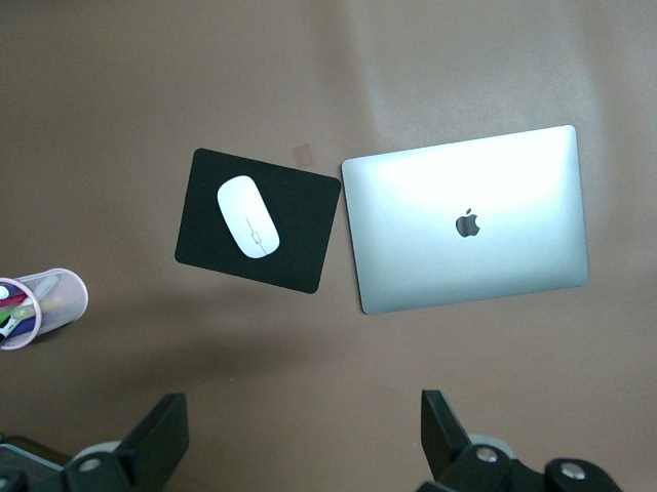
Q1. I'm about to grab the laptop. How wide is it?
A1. 20.9cm

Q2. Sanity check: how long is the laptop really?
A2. 30.3cm

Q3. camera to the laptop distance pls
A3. 52.1cm

